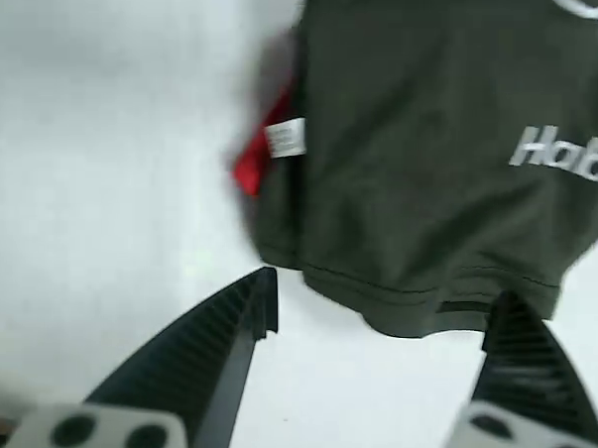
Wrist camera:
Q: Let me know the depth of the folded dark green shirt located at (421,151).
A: The camera is 18.0 cm from the folded dark green shirt located at (421,151).
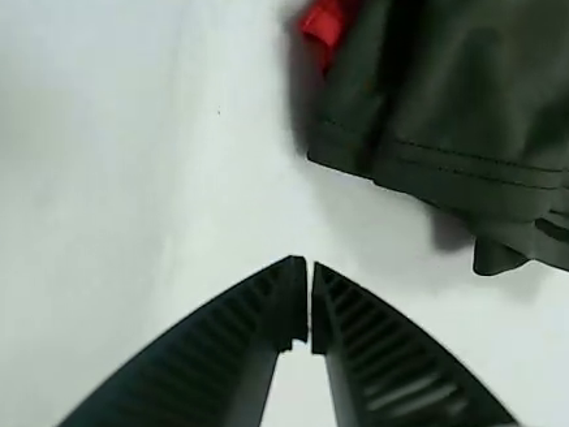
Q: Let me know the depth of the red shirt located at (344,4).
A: The camera is 19.7 cm from the red shirt located at (344,4).
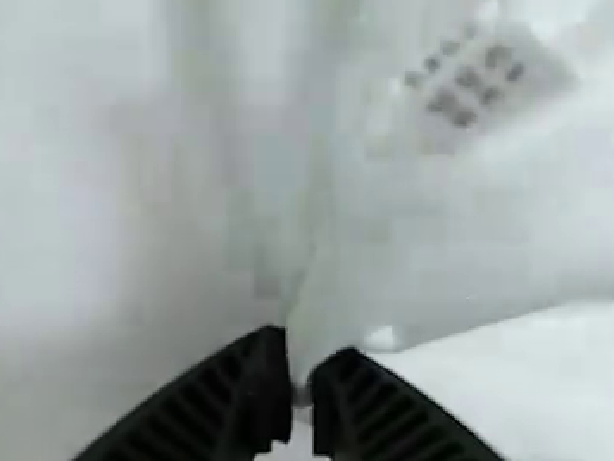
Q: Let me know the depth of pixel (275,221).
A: The camera is 13.9 cm from pixel (275,221).
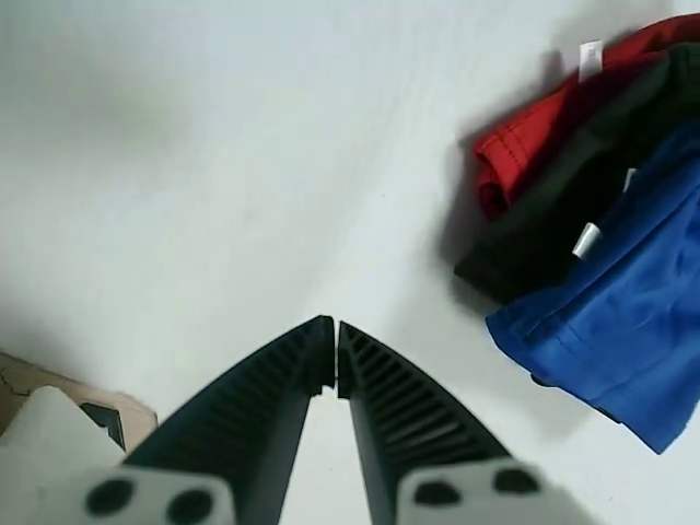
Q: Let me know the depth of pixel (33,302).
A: The camera is 17.5 cm from pixel (33,302).
